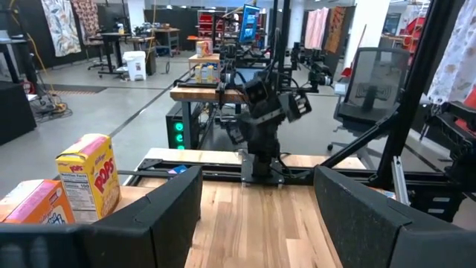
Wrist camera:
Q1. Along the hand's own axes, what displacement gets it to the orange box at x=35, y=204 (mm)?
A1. 212 mm to the left, then 88 mm down, then 100 mm forward.

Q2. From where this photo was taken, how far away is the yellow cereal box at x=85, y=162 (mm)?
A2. About 316 mm.

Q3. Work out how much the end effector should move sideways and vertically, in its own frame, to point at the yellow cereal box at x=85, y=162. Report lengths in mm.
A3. 215 mm to the left, then 86 mm down.

